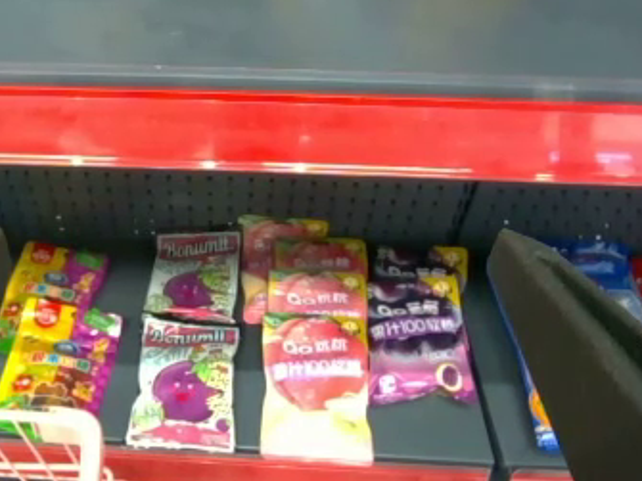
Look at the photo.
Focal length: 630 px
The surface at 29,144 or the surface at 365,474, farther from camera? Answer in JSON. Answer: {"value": "surface at 365,474"}
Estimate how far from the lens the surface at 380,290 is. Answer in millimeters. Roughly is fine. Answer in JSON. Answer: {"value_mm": 761}
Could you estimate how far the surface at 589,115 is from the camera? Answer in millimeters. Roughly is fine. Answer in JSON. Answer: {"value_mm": 333}
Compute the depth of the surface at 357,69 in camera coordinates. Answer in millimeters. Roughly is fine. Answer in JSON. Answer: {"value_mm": 334}
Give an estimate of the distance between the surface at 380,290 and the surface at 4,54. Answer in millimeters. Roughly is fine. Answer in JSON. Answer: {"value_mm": 529}
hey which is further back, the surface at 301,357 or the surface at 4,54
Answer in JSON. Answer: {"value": "surface at 301,357"}
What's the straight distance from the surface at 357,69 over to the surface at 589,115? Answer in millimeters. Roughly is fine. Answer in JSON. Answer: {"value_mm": 113}
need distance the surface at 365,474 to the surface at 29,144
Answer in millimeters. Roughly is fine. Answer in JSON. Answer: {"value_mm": 482}
